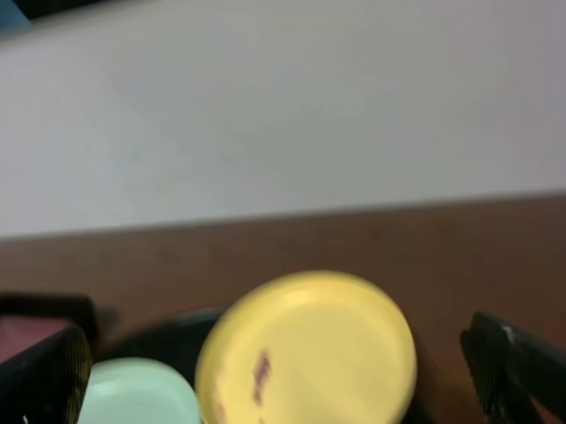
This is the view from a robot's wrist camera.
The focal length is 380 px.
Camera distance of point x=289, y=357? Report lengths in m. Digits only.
0.348
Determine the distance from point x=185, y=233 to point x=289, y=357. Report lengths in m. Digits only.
0.350
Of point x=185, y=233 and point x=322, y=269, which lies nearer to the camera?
point x=322, y=269
